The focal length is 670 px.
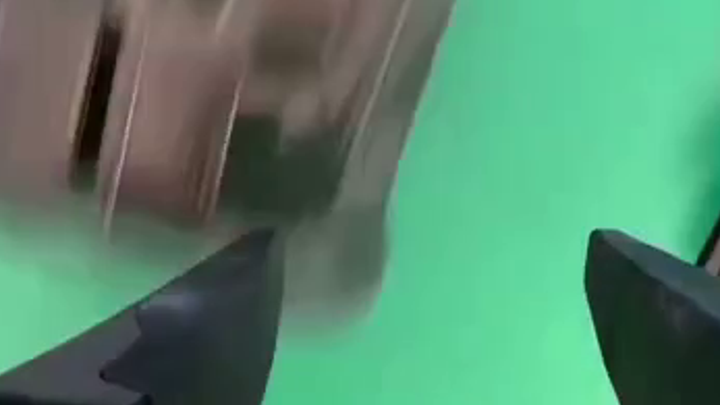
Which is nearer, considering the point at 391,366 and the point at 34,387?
the point at 34,387

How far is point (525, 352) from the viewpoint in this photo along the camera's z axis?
0.291 metres

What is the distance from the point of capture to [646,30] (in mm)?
283

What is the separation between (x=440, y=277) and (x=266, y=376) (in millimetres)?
181

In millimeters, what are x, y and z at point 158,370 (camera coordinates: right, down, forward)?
(-19, 16, 65)

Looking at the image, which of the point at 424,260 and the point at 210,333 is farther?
the point at 424,260

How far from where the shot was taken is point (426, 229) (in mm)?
276

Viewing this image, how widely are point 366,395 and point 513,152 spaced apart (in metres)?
0.116

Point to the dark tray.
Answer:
[403,46]

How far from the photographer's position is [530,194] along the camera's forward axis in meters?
0.282

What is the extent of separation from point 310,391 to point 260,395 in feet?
0.591

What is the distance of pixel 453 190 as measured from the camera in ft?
0.906

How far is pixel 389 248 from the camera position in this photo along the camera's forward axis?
0.902 feet

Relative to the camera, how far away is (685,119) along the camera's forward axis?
0.954ft

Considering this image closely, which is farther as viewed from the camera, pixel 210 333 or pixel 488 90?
pixel 488 90

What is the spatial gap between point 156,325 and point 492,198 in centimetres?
22.2

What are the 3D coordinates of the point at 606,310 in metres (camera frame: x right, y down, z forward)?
(0.035, 0.015, 0.098)

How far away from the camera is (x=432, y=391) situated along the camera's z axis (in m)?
0.286
